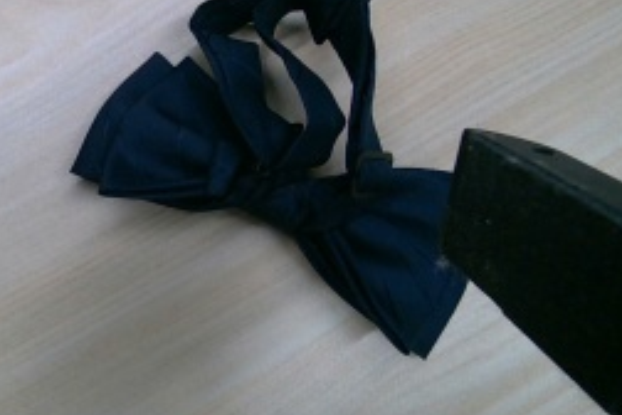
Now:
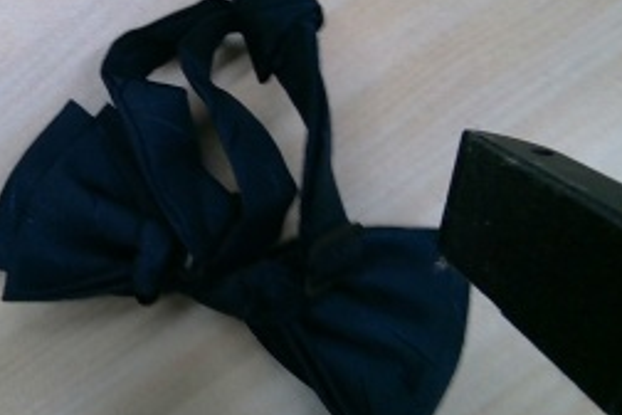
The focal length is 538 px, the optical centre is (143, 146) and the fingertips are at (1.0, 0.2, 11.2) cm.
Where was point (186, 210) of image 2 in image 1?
[256, 129]
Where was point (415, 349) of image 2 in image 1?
[434, 264]
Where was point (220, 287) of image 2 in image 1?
[279, 196]
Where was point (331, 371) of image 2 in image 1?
[366, 274]
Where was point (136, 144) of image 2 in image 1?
[220, 79]
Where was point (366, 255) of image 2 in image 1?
[395, 189]
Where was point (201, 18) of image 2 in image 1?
out of view
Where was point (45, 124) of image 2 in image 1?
[134, 69]
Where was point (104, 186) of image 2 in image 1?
[183, 119]
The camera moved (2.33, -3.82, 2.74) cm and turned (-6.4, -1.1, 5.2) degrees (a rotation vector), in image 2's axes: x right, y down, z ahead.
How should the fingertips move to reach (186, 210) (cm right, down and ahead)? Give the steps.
Match in image 1: (256, 129)
Lens distortion: small
Without the rotation = (256, 129) rotated by (6.4, 1.1, -5.2) degrees = (263, 57)
Disparity in y = 57 − 210 = -153 px
Pixels from centre = 57 − 146 = -89 px
Depth = (focal length × move down − pixels from centre × move ahead) / disparity = (538 × (-3.82) − (-89) × 2.74) / (-153) = (-2055.16 − (-243.86)) / (-153) = -1811.3 / (-153) = 11.8 cm
Right of the camera = (x − centre x) × depth / focal length = (186 − 143) × 11.8 / 538 = 0.9 cm
Down from the camera = (y − centre y) × depth / focal length = (210 − 146) × 11.8 / 538 = 1.4 cm
Offset = (right, down, depth) − fingertips = (0.9, 1.4, 11.8) − (1.0, 0.2, 11.2) = (-0.1, 1.2, 0.6) cm
Would closing now pinch that exact spot? maybe
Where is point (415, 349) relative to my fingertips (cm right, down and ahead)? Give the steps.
Match in image 1: (434, 264)
Lens distortion: small
Without the rotation = (434, 264) rotated by (6.4, 1.1, -5.2) degrees = (450, 176)
Disparity in y = 176 − 349 = -173 px
Pixels from centre = 176 − 146 = 30 px
Depth = (focal length × move down − pixels from centre × move ahead) / disparity = (538 × (-3.82) − 30 × 2.74) / (-173) = (-2055.16 − 82.2) / (-173) = -2137.36 / (-173) = 12.4 cm
Right of the camera = (x − centre x) × depth / focal length = (415 − 143) × 12.4 / 538 = 6.3 cm
Down from the camera = (y − centre y) × depth / focal length = (349 − 146) × 12.4 / 538 = 4.7 cm
Offset = (right, down, depth) − fingertips = (6.3, 4.7, 12.4) − (1.0, 0.2, 11.2) = (5.3, 4.5, 1.2) cm
Would closing now pinch that exact spot? no
